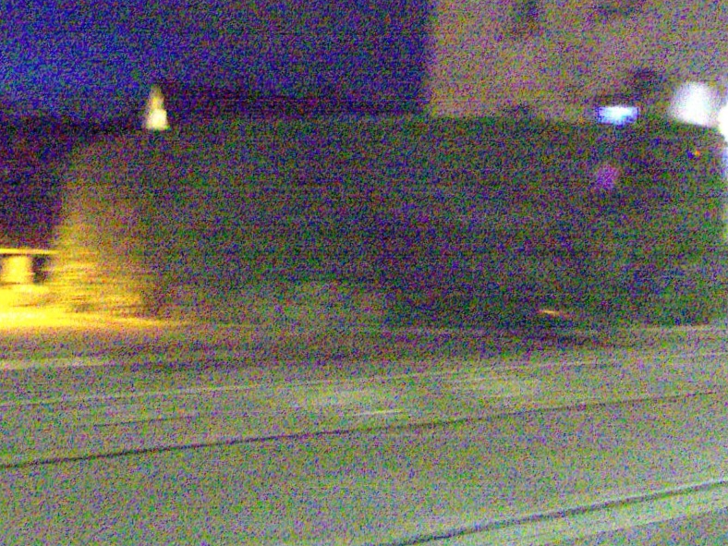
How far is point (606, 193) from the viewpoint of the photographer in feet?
39.5

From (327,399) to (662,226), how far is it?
6.96m

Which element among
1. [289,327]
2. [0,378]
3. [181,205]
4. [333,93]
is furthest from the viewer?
[333,93]

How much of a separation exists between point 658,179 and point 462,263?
2962 mm

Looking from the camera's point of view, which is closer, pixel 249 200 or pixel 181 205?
pixel 249 200

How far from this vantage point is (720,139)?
578 inches

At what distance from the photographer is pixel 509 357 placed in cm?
932

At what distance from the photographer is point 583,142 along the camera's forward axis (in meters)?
11.7

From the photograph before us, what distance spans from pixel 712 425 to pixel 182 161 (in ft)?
30.5

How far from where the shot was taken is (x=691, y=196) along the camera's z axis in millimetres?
12560

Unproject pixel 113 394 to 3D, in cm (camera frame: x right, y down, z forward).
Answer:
(-187, 87, 676)

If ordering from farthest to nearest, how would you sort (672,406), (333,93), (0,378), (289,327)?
(333,93), (289,327), (672,406), (0,378)

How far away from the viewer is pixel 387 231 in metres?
11.9

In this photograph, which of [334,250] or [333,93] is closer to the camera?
[334,250]

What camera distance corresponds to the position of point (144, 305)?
1575 centimetres

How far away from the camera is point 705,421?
23.2 ft

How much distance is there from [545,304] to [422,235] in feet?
5.97

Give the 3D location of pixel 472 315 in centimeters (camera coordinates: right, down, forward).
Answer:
(141, 53, 1186)

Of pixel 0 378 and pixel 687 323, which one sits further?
pixel 687 323

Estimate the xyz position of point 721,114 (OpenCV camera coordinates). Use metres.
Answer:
(5.75, -2.48, 14.78)

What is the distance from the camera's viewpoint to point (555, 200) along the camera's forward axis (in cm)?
1157

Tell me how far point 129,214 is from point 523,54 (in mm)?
8602

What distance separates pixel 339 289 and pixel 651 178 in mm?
4419
